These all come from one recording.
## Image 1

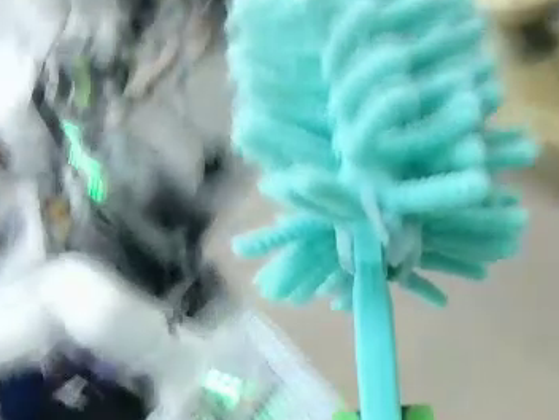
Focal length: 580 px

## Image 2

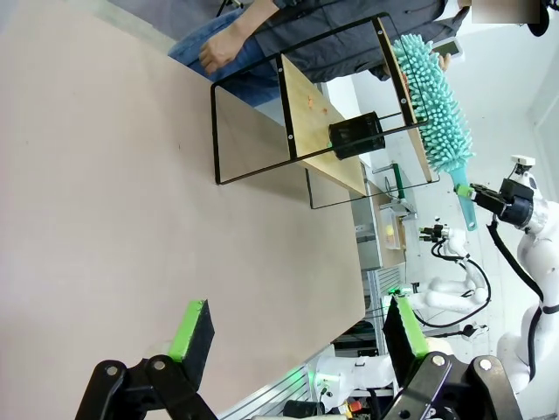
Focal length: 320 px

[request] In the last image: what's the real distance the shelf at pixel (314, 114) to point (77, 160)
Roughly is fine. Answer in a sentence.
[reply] Going straight from the shelf at pixel (314, 114) to point (77, 160) covers 425mm.
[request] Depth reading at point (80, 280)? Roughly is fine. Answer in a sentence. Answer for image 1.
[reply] The distance between the lens and point (80, 280) is 893mm.
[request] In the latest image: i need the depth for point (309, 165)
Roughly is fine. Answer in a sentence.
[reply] Seen from the camera, point (309, 165) lies at a depth of 510mm.
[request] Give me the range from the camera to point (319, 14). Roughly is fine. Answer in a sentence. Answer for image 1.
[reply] Along the camera's viewing axis, point (319, 14) is 150mm out.
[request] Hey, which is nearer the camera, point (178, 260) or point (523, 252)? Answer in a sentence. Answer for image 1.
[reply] The nearer to the camera, of point (178, 260) and point (523, 252), is point (523, 252).
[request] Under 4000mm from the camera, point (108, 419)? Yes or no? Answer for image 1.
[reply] yes
